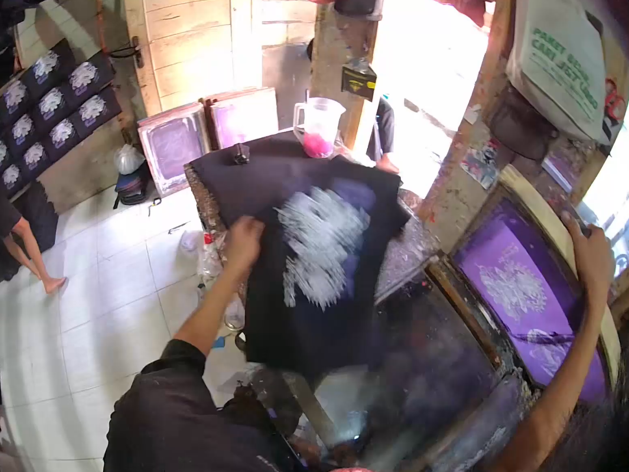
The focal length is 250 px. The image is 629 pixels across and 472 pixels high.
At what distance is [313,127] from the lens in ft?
2.771

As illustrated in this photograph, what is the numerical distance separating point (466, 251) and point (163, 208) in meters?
1.643

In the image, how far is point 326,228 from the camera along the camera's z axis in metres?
0.568

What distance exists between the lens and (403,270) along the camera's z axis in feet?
2.241

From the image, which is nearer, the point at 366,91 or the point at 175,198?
the point at 366,91

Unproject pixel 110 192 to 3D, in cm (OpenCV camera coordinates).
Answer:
(-151.5, -33.6, 139.0)

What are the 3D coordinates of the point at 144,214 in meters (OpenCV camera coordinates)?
(-1.120, -0.145, 1.375)

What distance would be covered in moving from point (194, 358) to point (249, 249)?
24.0cm

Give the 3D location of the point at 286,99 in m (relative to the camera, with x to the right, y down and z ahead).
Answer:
(-0.200, -1.109, 1.798)

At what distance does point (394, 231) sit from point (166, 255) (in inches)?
46.35

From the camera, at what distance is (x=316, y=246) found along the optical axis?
56.9 cm

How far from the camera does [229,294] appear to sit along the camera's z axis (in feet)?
1.469

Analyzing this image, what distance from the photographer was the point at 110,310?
3.025 ft

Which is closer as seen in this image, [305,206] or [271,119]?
[305,206]

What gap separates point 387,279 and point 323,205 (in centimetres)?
28.3

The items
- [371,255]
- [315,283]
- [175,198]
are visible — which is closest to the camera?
[315,283]

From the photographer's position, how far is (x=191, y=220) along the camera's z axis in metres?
1.372

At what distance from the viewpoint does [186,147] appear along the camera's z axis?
1430 millimetres

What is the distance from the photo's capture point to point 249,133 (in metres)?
1.533

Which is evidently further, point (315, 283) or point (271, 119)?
point (271, 119)

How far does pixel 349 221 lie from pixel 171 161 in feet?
4.648

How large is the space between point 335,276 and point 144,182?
5.077 feet

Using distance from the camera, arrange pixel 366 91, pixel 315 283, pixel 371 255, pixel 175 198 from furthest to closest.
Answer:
pixel 175 198 > pixel 366 91 > pixel 371 255 > pixel 315 283
